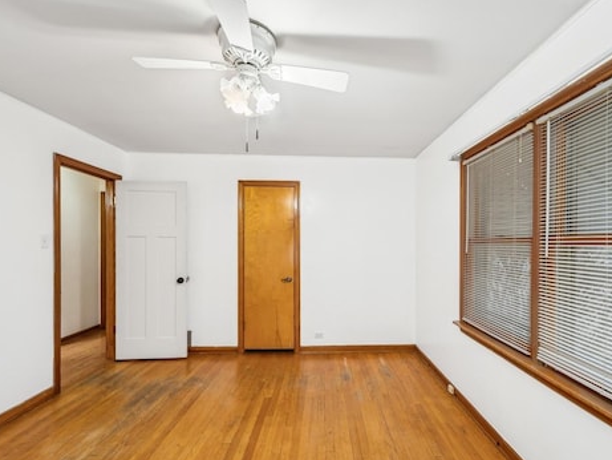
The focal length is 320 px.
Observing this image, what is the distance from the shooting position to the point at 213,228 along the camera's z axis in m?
4.04

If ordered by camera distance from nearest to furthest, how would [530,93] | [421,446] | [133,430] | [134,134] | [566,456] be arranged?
1. [566,456]
2. [530,93]
3. [421,446]
4. [133,430]
5. [134,134]

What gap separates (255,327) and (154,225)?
166 centimetres

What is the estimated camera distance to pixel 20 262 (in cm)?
276

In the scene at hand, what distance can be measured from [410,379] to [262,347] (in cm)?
183

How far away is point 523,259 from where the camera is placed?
176 cm

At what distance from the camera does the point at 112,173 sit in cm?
380

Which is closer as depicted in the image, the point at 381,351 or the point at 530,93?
the point at 530,93

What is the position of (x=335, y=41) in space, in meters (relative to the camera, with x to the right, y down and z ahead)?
(0.17, -0.98, 1.67)

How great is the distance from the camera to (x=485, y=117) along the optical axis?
84.6 inches

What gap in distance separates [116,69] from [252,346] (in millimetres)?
3039

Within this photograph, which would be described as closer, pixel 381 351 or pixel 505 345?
pixel 505 345

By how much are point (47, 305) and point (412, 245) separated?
3.65 meters

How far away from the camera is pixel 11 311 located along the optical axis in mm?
2675

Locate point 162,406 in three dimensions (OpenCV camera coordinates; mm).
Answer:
(-1145, 1449, 2739)

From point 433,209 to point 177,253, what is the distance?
9.60 ft

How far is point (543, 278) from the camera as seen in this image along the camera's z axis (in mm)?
1552

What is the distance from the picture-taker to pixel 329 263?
3920mm

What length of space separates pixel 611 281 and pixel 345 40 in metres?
1.67

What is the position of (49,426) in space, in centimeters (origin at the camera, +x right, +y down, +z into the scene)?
(-183, 143, 254)

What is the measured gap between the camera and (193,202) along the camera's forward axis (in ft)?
13.3

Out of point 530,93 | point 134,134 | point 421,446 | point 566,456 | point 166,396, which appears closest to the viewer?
point 566,456

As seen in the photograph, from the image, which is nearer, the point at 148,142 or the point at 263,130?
the point at 263,130
